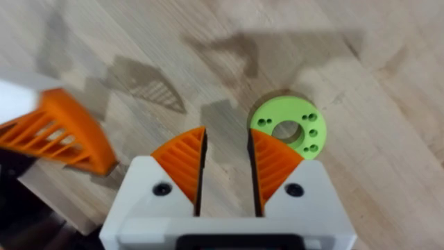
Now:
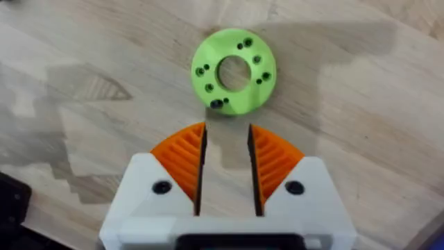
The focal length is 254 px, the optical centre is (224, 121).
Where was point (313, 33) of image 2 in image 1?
[358, 127]
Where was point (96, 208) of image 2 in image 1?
[104, 190]
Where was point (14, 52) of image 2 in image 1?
[90, 27]
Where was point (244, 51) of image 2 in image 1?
[304, 122]
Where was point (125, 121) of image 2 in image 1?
[170, 130]
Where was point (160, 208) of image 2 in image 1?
on the gripper
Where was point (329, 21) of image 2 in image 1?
[374, 123]
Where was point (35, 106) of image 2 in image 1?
[87, 82]
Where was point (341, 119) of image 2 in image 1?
[347, 197]
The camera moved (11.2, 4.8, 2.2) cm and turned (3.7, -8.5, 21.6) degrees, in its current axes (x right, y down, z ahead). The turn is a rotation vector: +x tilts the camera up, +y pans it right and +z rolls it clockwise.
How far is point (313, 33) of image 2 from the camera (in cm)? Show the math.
Match in image 1: (358, 127)
Lens distortion: small
Corrected for the turn = (358, 127) rotated by (-3.7, 8.5, -21.6) degrees = (404, 83)
Shift in x = 404 − 313 = 91 px
Pixels from centre = 404 − 224 = 180 px
Depth = (focal length × move right − pixels from centre × move ahead) / shift = (254 × 11.2 − 180 × 2.2) / 91 = (2844.8 − 396) / 91 = 2448.8 / 91 = 26.9 cm
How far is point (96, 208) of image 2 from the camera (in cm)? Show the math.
Match in image 1: (104, 190)
Lens distortion: small
Corrected for the turn = (104, 190) rotated by (-3.7, 8.5, -21.6) degrees = (179, 236)
Shift in x = 179 − 96 = 83 px
Pixels from centre = 179 − 224 = -45 px
Depth = (focal length × move right − pixels from centre × move ahead) / shift = (254 × 11.2 − (-45) × 2.2) / 83 = (2844.8 − (-99)) / 83 = 2943.8 / 83 = 35.5 cm
